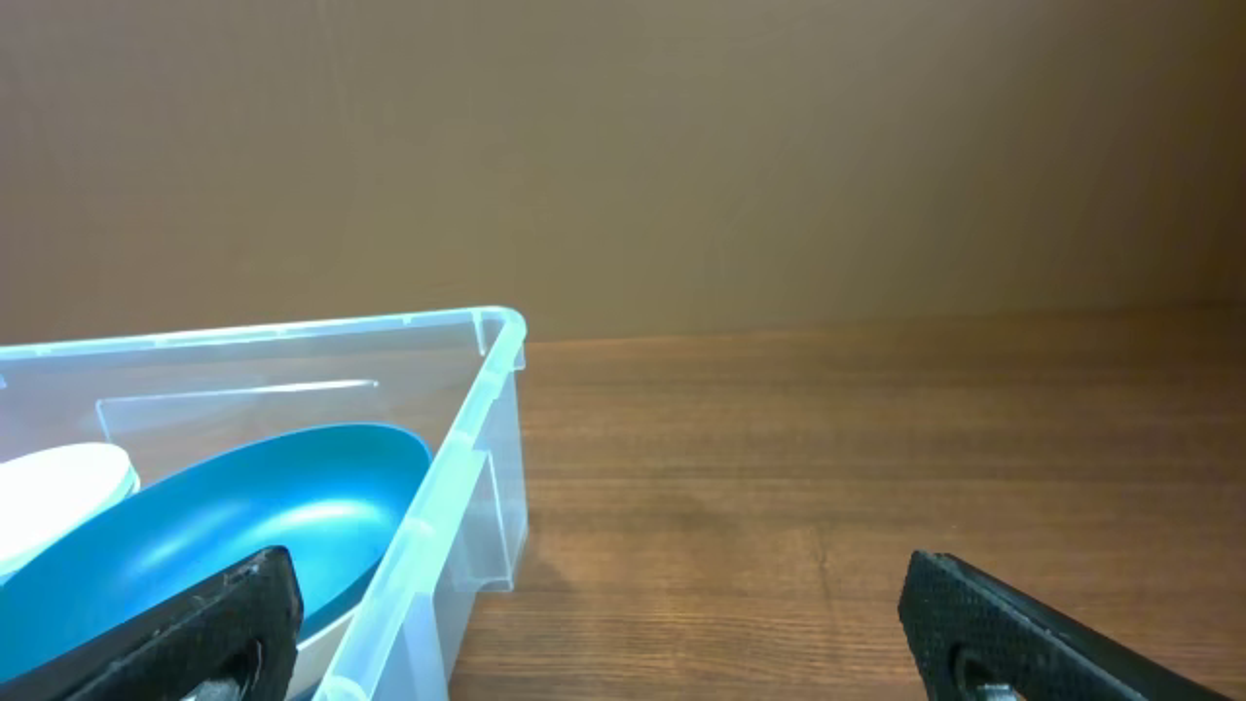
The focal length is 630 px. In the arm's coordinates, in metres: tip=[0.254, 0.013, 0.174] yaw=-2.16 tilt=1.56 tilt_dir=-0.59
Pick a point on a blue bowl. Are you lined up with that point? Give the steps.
Blue bowl: at (308, 493)
Where the gripper would land if it went straight down: below the image
Offset right in the image: about -0.199 m
Offset up in the image: about 0.230 m
Image right, in the arm's axes = (cos(yaw), sin(yaw)) = (cos(-2.16), sin(-2.16)) = (-0.556, -0.831)
Image up, in the arm's axes = (-sin(yaw), cos(yaw)) = (0.831, -0.556)
Move = offset right * image right + offset up * image up = -0.199 * (-0.556, -0.831) + 0.230 * (0.831, -0.556) = (0.302, 0.037) m
Target = tip + move = (0.254, 0.013) + (0.302, 0.037) = (0.556, 0.050) m
Length of the move = sqrt(0.302^2 + 0.037^2) = 0.304 m
Lined up (within 0.02 m)? 0.304 >= 0.02, so no
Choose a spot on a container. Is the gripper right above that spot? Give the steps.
Container: at (176, 396)
Where the gripper would land if it went straight down: below the image
Offset right in the image: about -0.291 m
Offset up in the image: about 0.273 m
Image right, in the arm's axes = (cos(yaw), sin(yaw)) = (cos(-2.16), sin(-2.16)) = (-0.556, -0.831)
Image up, in the arm's axes = (-sin(yaw), cos(yaw)) = (0.831, -0.556)
Move = offset right * image right + offset up * image up = -0.291 * (-0.556, -0.831) + 0.273 * (0.831, -0.556) = (0.389, 0.090) m
Target = tip + move = (0.254, 0.013) + (0.389, 0.090) = (0.643, 0.103) m
Length of the move = sqrt(0.389^2 + 0.090^2) = 0.399 m
Lined up (within 0.02 m)? 0.399 >= 0.02, so no
